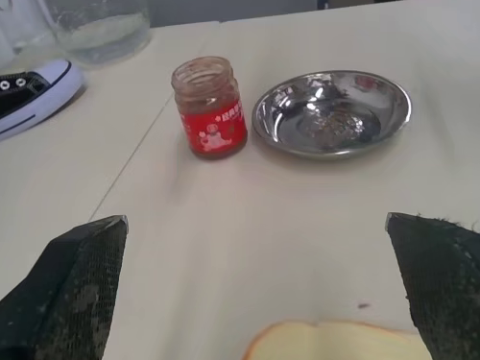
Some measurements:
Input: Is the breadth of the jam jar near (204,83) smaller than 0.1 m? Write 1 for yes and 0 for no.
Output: 1
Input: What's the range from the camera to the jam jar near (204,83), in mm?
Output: 312 mm
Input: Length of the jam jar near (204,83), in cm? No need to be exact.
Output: 9 cm
